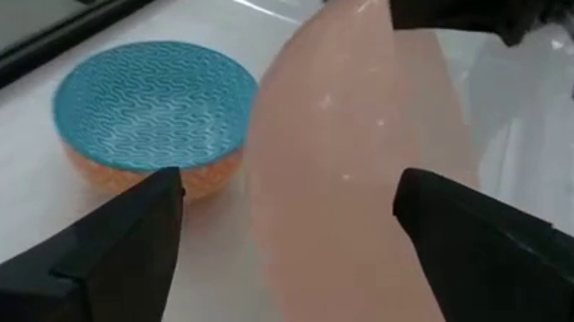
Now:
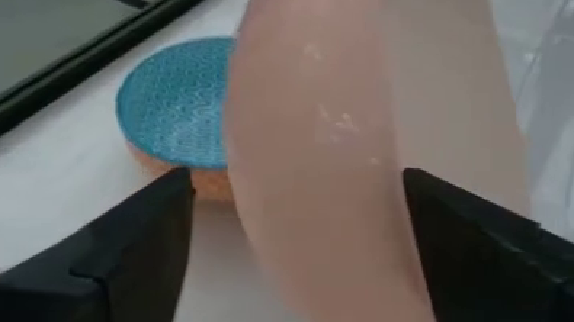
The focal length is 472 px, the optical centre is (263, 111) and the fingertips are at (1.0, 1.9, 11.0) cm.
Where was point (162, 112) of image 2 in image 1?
[100, 114]
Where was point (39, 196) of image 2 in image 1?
out of view
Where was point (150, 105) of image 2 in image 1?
[88, 106]
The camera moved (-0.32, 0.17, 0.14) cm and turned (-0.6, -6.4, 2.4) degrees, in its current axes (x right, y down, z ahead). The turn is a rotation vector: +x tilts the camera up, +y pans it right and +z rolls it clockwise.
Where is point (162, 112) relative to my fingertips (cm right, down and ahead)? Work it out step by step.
In image 1: (100, 114)
Lens distortion: small
Corrected for the turn = (100, 114) rotated by (0.6, 6.4, -2.4) degrees = (157, 115)
Shift in x = 157 - 162 = -5 px, too small to triangulate
Depth by eye ≈ 30.8 cm
Right of the camera = (x - centre x) · depth / focal length = (162 - 263) · 30.8 / 472 = -6.6 cm
Down from the camera = (y - centre y) · depth / focal length = (112 - 111) · 30.8 / 472 = 0.1 cm
Offset = (right, down, depth) - fingertips = (-6.6, 0.1, 30.8) - (1.0, 1.9, 11.0) = (-7.6, -1.8, 19.8) cm
Between the fingers? no
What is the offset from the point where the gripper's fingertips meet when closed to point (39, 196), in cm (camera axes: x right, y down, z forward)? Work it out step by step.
In image 1: out of view, so can't triangulate
Depth by eye ≈ 29.6 cm
Right of the camera = (x - centre x) · depth / focal length = (39 - 263) · 29.6 / 472 = -14.0 cm
Down from the camera = (y - centre y) · depth / focal length = (196 - 111) · 29.6 / 472 = 5.3 cm
Offset = (right, down, depth) - fingertips = (-14.0, 5.3, 29.6) - (1.0, 1.9, 11.0) = (-15.0, 3.4, 18.6) cm
Between the fingers? no
